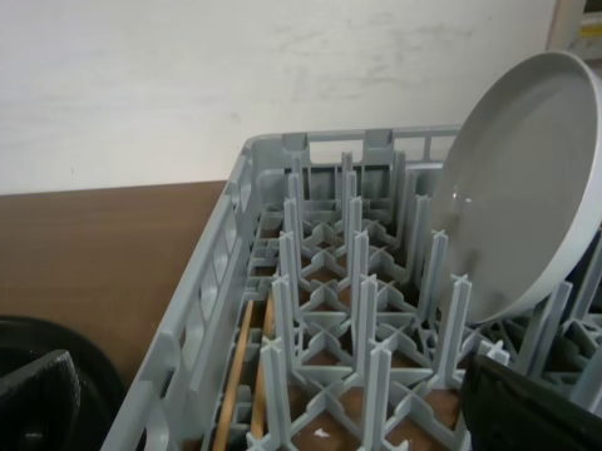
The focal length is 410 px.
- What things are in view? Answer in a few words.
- Grey dish rack, white plate, thin wooden sticks, round black object, black gripper fingers
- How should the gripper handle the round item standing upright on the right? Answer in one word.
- Gently
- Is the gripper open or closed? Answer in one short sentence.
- The gripper is open.
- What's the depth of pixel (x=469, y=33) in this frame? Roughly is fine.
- 553 mm
